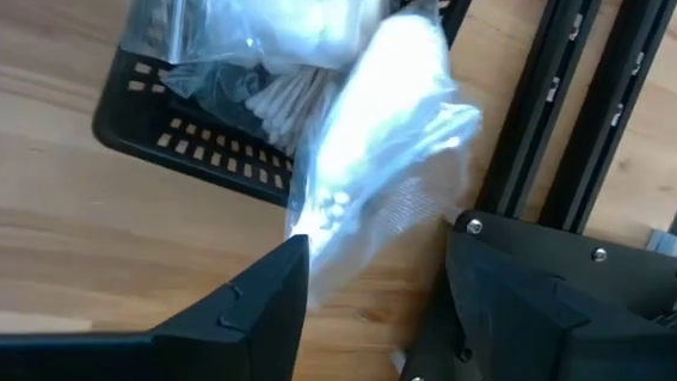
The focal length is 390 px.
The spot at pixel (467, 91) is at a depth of 23.1cm.
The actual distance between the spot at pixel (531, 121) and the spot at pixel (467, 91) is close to 4.2cm.
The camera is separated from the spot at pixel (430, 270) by 26.5cm.
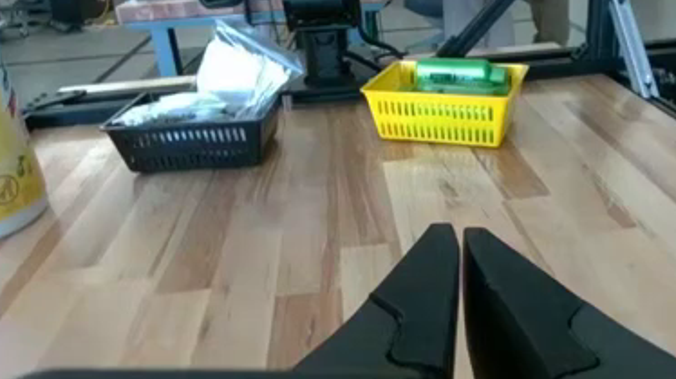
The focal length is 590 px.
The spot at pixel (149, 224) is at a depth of 52.3cm.
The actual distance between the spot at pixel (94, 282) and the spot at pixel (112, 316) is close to 5.3cm.
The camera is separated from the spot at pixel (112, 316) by 40.8cm.
